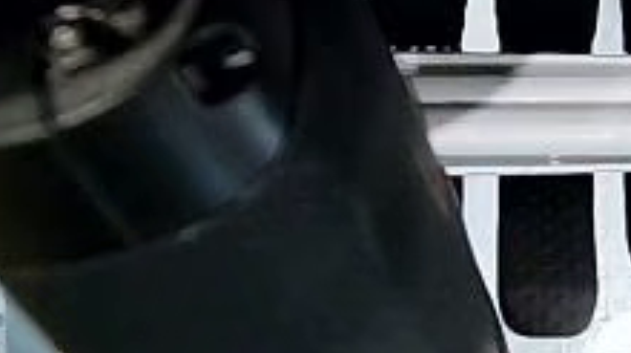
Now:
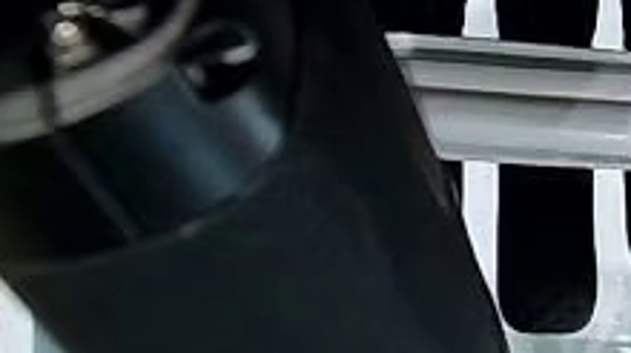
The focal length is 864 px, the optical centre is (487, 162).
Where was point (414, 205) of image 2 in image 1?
on the gripper
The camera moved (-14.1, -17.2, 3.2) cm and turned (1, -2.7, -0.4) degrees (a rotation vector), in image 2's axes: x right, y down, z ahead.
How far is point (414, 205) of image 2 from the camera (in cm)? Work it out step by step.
Same point in image 1: it moves with the camera, so can't triangulate
Depth: about 7.0 cm
